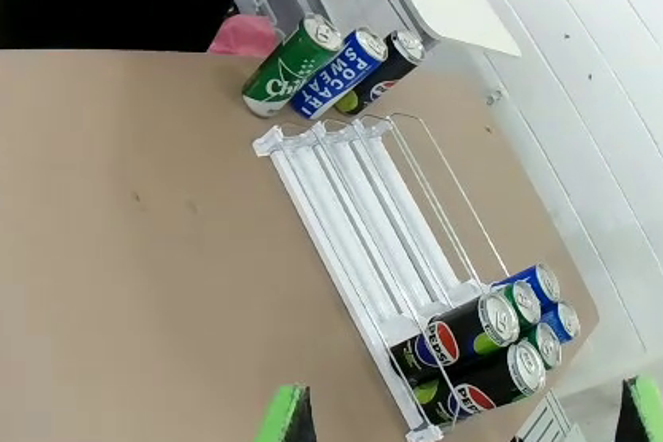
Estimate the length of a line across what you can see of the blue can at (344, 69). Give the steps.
Real size ≈ 13.8 cm
Endpoints: (300, 114), (378, 36)
Size in pixels = sqrt((378 - 300)^2 + (114 - 36)^2) = 110 px
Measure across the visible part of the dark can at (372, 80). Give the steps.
Real size ≈ 14.3 cm
Endpoints: (341, 112), (417, 36)
Size in pixels = sqrt((417 - 341)^2 + (112 - 36)^2) = 107 px
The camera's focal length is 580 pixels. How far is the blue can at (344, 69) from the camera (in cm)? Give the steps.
Depth = focal length * real size / size in pixels = 580 * 13.8 / 110 = 72.8 cm
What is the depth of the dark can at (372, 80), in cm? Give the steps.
Depth = focal length * real size / size in pixels = 580 * 14.3 / 107 = 77.5 cm
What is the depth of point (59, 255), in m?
0.408
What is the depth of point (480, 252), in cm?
88.0
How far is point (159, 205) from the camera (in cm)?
50.2
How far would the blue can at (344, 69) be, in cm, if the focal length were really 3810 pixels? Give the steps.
Depth = focal length * real size / size in pixels = 3810 * 13.8 / 110 = 478.0 cm
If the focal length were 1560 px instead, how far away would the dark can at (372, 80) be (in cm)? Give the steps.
Depth = focal length * real size / size in pixels = 1560 * 14.3 / 107 = 208.5 cm
